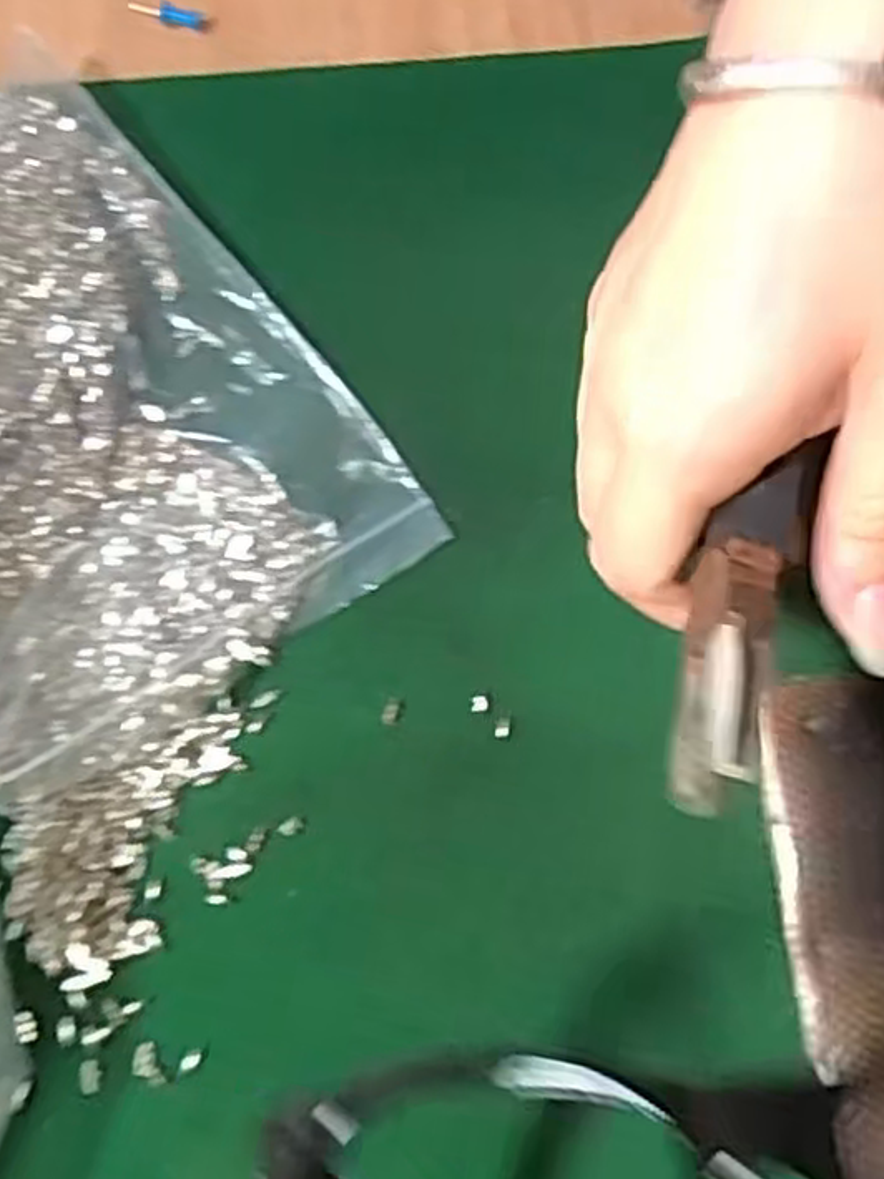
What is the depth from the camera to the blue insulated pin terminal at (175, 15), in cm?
36.2
